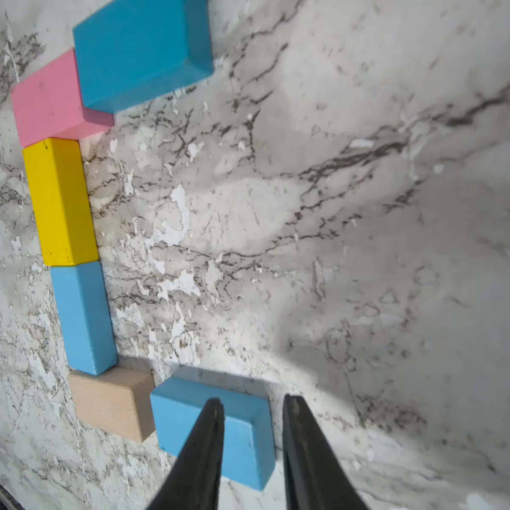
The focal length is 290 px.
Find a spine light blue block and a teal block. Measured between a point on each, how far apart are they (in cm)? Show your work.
Spine light blue block: pixel (84, 318), depth ≈ 15.2 cm
Teal block: pixel (142, 52), depth ≈ 10.3 cm
Gap across the image ≈ 11.1 cm
Depth gap = 15.2 - 10.3 = 4.9 cm
Total distance = √(gap across the image² + depth gap²) = √(11.1² + 4.9²) = 12.1 cm
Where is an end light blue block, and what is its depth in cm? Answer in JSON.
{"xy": [247, 437], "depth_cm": 11.2}
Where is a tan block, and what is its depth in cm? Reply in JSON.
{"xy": [110, 406], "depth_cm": 15.3}
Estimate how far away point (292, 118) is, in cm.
9.5
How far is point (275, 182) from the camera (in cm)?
10.2
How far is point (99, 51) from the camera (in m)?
0.11
